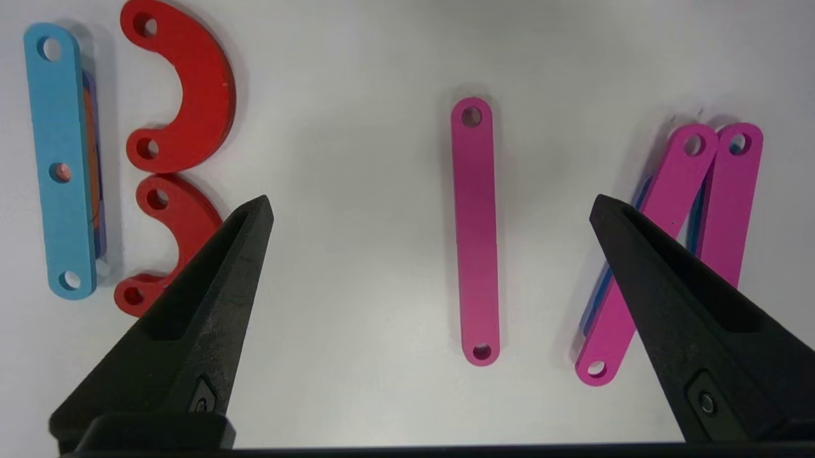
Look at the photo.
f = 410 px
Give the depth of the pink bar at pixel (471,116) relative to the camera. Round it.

0.18 metres

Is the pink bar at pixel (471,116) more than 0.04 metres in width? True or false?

False

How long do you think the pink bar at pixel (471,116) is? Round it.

0.13 metres

